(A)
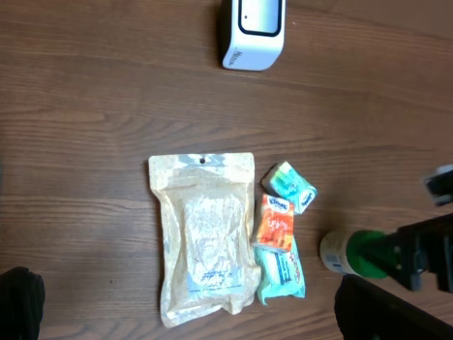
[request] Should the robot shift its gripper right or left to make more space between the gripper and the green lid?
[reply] Left.
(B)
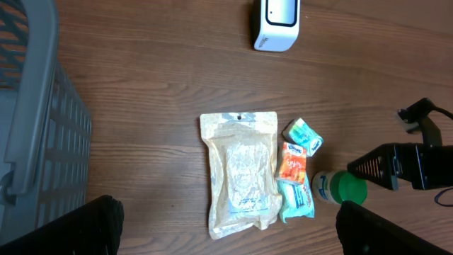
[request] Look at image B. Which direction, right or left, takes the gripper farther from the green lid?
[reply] Left.
